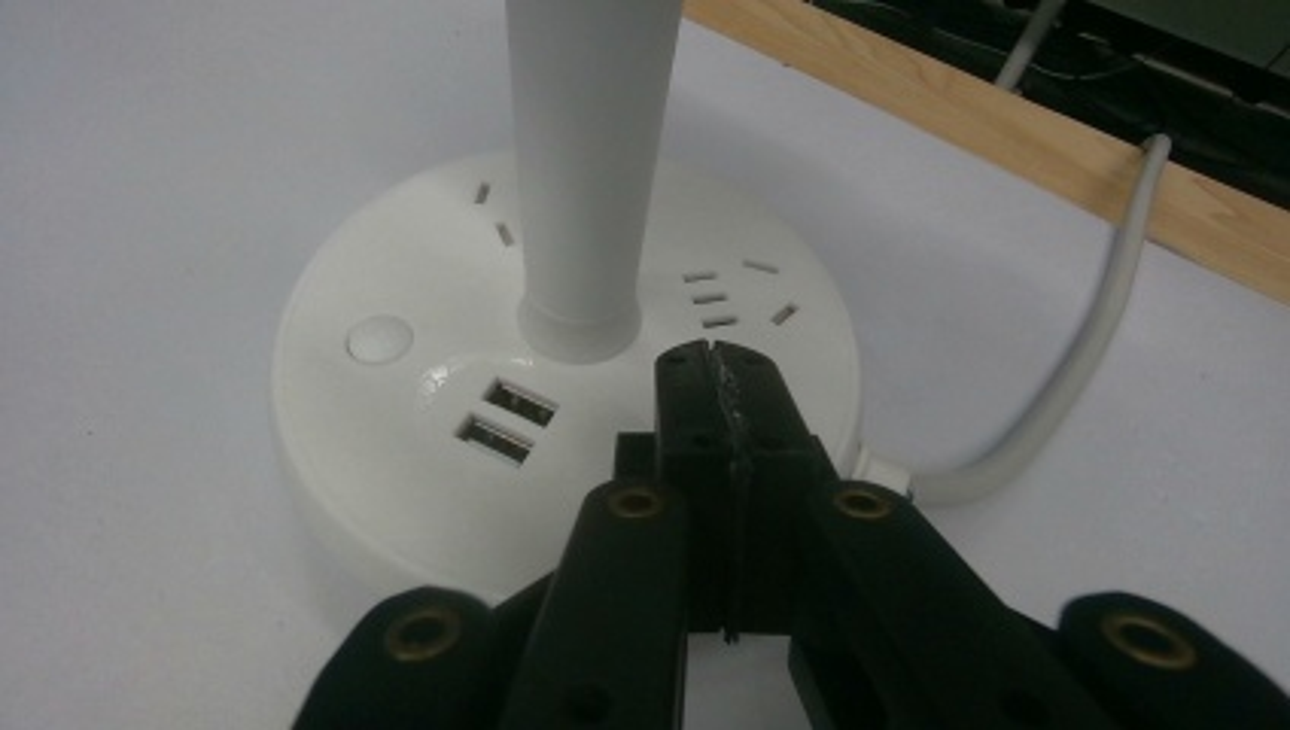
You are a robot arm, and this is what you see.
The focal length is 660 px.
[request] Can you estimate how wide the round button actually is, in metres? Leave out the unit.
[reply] 0.011
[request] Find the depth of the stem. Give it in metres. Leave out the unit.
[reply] 0.092
